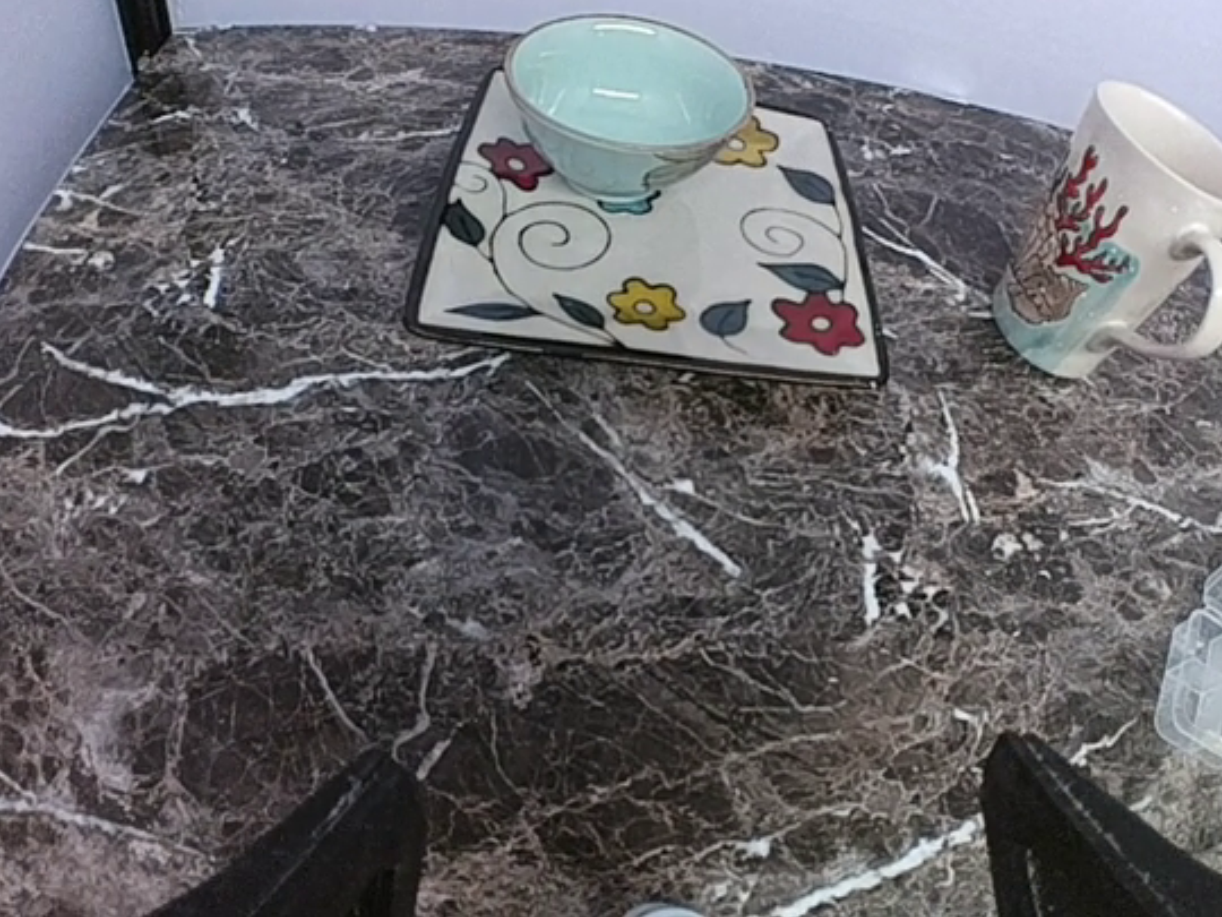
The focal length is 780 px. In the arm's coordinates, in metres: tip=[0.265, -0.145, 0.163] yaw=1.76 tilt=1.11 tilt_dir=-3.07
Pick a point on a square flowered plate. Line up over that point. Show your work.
Square flowered plate: at (729, 275)
Going straight down, the gripper lands at: (590, 859)
Gap right in the picture ≈ 0.049 m
Gap up in the picture ≈ 0.254 m
Picture right, in the arm's axes = (cos(yaw), sin(yaw)) = (cos(1.76), sin(1.76)) = (-0.188, 0.982)
Picture up, in the arm's axes = (-sin(yaw), cos(yaw)) = (-0.982, -0.188)
Move = gap right × picture right + gap up × picture up = 0.049 × (-0.188, 0.982) + 0.254 × (-0.982, -0.188) = (-0.259, 0.000) m
Target = tip + move = (0.265, -0.145) + (-0.259, 0.000) = (0.006, -0.145) m
Distance to move = √((-0.259)² + 0.000²) = 0.259 m
Lined up to begin with (within 0.02 m)? 0.259 ≥ 0.02, so no
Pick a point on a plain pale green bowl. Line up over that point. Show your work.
Plain pale green bowl: at (627, 100)
Going straight down, the gripper lands at: (590, 859)
Gap right in the picture ≈ -0.011 m (measured in the arm's xy plane; from this camera angle, the point appears right of the landing spot)
Gap up in the picture ≈ 0.338 m
Picture right, in the arm's axes = (cos(yaw), sin(yaw)) = (cos(1.76), sin(1.76)) = (-0.188, 0.982)
Picture up, in the arm's axes = (-sin(yaw), cos(yaw)) = (-0.982, -0.188)
Move = gap right × picture right + gap up × picture up = -0.011 × (-0.188, 0.982) + 0.338 × (-0.982, -0.188) = (-0.330, -0.074) m
Target = tip + move = (0.265, -0.145) + (-0.330, -0.074) = (-0.065, -0.219) m
Distance to move = √((-0.330)² + (-0.074)²) = 0.338 m
Lined up to begin with (within 0.02 m)? 0.338 ≥ 0.02, so no
